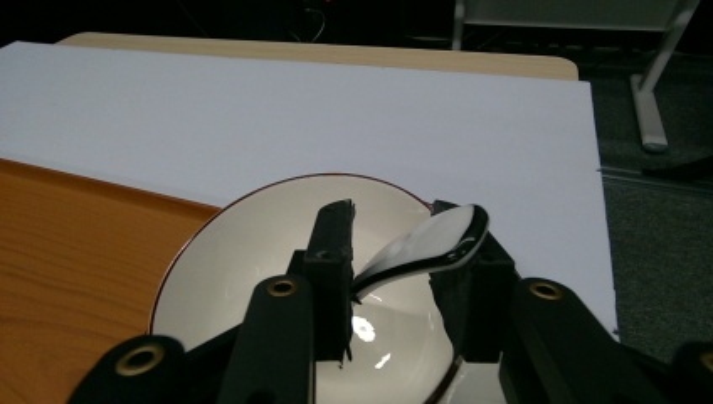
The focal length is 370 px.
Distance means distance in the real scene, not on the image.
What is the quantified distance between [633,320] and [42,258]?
1124mm

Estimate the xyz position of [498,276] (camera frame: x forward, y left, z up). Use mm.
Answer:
(74, -29, -15)

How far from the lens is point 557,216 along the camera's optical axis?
23.5 centimetres

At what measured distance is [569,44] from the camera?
1900mm

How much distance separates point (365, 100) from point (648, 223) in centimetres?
114.0

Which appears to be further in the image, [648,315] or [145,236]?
[648,315]

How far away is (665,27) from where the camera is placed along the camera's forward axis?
137.1cm

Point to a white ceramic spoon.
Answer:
(426, 244)

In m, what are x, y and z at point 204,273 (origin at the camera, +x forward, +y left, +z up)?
(0.151, 0.063, -0.030)

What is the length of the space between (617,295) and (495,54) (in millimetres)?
822

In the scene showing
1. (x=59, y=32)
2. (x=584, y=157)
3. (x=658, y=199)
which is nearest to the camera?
(x=584, y=157)

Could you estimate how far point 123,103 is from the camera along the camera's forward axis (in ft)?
1.315

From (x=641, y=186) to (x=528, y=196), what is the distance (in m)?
1.242

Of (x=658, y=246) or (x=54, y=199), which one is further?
(x=658, y=246)

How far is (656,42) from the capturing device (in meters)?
1.735

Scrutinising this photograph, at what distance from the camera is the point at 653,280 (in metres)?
0.952

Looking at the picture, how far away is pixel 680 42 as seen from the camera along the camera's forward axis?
5.663ft

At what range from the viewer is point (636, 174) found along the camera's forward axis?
122.1cm
